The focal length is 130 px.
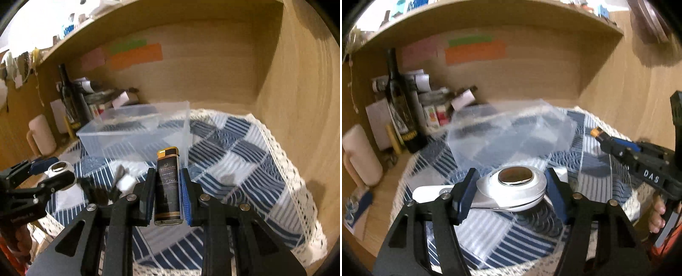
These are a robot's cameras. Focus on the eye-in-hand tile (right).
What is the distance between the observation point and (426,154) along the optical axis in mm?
278

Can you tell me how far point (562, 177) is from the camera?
0.188 m

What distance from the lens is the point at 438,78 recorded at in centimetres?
36.7

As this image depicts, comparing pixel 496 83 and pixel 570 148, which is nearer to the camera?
pixel 570 148

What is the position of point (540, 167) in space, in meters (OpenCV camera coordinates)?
(0.058, 0.059, 0.252)

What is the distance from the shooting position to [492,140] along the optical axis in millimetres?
218

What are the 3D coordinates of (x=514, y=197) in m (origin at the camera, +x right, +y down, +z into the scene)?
(0.002, 0.047, 0.095)

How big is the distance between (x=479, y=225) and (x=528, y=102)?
326 mm

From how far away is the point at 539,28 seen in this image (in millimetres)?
334

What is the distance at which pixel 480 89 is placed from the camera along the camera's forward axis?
0.427 metres

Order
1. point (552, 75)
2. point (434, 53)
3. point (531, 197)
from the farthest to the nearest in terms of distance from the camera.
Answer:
point (552, 75) > point (434, 53) > point (531, 197)

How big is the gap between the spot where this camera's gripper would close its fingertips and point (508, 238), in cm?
10.2

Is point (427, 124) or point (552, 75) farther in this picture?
point (552, 75)

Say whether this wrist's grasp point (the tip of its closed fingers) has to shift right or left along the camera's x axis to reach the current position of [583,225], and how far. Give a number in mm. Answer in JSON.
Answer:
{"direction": "right", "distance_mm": 37}

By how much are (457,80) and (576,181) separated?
0.450 m

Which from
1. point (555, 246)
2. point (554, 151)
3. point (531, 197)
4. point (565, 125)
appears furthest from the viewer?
point (554, 151)

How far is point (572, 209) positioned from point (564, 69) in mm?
515

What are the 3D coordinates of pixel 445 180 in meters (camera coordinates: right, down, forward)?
(-0.129, 0.082, 0.220)

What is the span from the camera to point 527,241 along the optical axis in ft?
0.440

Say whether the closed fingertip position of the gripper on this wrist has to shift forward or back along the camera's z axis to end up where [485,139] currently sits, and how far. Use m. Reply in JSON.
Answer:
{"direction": "forward", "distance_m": 0.083}

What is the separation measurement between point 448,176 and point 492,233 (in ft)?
0.464

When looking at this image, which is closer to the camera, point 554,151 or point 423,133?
point 554,151

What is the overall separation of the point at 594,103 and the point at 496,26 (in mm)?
448

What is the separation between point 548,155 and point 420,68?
48.9cm

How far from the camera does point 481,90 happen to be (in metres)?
0.430

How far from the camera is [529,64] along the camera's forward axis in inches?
16.09

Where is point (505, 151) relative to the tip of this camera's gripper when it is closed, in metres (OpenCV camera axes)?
(-0.012, -0.009, 0.111)
